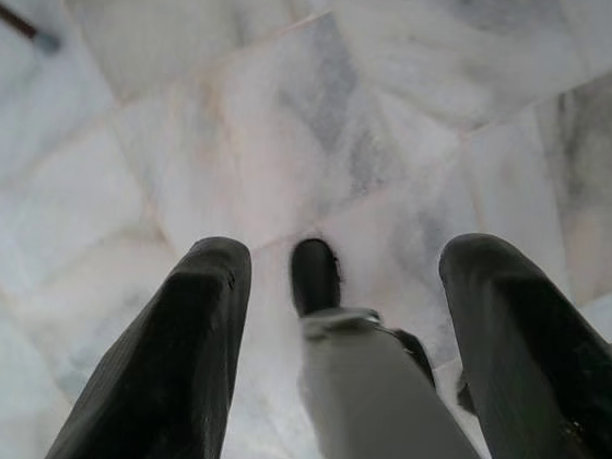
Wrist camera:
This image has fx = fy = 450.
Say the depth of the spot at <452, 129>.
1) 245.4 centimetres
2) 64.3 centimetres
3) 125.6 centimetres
2)
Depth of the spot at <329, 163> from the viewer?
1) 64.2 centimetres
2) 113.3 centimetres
1)
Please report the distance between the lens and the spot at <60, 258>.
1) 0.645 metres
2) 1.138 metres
1)
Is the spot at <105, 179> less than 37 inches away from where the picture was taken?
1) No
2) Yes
2)
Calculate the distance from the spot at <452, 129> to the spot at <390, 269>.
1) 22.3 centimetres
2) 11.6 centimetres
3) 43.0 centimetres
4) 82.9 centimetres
1)
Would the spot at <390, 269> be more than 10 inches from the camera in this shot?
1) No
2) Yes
2)
